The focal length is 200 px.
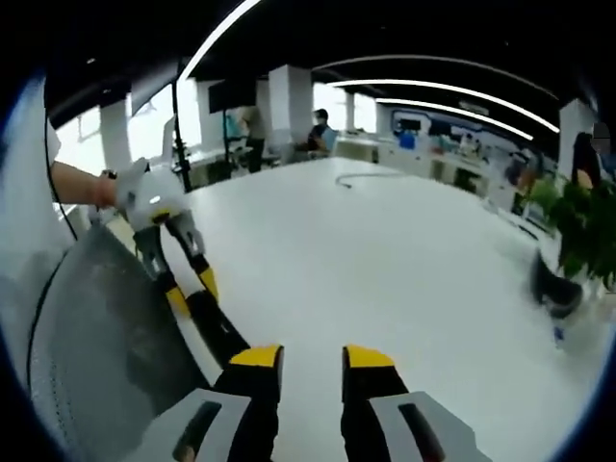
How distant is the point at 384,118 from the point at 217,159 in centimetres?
449.4

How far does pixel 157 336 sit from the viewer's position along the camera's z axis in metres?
0.193

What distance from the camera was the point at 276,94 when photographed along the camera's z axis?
2.979 meters

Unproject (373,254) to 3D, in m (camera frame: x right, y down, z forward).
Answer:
(0.115, 0.015, 0.352)

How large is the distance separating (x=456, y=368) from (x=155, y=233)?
40.5 centimetres

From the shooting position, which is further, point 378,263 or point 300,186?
point 300,186

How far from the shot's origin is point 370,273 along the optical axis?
31.0 centimetres

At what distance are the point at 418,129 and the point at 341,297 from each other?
17.114 ft

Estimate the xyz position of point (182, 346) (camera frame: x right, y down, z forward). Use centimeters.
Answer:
(-15.6, 12.4, 19.1)

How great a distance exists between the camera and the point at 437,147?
2478 mm

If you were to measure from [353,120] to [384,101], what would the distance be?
1042 mm

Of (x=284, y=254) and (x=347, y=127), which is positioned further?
(x=347, y=127)

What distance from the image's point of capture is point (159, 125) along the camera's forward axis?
211.5 centimetres

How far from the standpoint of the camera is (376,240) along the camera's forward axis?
0.394 metres

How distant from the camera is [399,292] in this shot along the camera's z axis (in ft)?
0.899

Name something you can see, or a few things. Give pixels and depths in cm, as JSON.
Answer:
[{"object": "remote", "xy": [217, 332], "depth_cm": 21.3}]

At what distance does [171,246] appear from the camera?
1.241ft

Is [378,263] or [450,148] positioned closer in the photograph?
[378,263]
